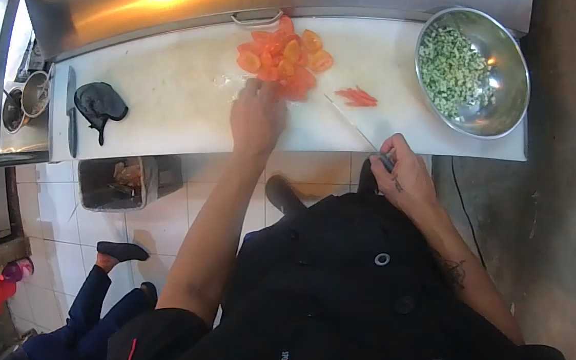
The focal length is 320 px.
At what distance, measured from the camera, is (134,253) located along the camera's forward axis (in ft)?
5.022

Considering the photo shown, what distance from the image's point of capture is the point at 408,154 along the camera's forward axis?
1.616ft

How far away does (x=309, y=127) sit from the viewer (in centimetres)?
60.9

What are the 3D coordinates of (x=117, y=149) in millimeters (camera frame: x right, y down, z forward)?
(-402, -77, 669)

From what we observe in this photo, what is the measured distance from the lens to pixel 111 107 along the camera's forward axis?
24.59 inches

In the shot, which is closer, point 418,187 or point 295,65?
point 418,187

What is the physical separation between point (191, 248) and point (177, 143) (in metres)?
0.310

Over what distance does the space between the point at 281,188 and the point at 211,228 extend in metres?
1.000

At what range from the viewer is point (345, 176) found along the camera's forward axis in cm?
143.1

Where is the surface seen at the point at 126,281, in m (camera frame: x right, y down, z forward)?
(-0.912, 0.568, 1.553)

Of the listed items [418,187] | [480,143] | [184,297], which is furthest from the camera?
[480,143]

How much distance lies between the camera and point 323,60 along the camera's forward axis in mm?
584

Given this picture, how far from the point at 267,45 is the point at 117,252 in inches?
53.04

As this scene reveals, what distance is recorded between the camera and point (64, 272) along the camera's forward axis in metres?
1.720

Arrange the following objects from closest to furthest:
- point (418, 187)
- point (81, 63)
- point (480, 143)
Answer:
point (418, 187), point (480, 143), point (81, 63)

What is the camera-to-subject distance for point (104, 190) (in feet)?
4.390

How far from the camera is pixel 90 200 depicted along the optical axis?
1286 millimetres

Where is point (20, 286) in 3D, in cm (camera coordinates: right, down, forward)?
(-214.1, 81.5, 173.5)

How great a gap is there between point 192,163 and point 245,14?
1.028 m

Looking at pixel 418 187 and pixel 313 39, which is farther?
pixel 313 39

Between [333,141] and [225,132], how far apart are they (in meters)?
0.215

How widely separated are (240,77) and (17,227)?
7.175ft

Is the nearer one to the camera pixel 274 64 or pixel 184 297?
pixel 184 297
